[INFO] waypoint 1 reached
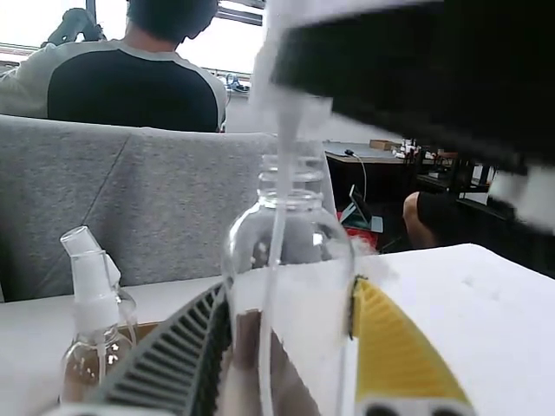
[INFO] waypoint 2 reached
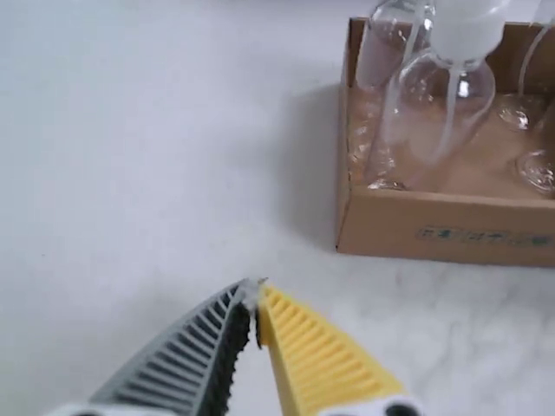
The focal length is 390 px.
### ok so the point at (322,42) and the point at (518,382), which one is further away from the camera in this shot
the point at (322,42)

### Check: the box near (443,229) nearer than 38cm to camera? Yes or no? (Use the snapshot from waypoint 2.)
yes

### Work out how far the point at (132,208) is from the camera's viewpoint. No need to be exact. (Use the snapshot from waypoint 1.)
52cm

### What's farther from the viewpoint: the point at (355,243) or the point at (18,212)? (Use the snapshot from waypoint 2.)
the point at (18,212)

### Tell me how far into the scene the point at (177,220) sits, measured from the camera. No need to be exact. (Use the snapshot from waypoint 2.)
28cm

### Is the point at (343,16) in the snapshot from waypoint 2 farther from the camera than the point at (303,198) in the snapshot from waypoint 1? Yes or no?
yes

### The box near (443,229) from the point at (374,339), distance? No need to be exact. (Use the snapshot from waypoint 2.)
8cm

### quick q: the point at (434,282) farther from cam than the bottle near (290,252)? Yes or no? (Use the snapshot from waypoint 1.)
yes

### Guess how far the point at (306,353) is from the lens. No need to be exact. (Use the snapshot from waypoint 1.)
12cm

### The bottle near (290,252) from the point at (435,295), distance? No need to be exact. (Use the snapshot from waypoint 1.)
47cm

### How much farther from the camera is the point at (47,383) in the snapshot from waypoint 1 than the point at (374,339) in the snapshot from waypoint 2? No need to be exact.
12cm

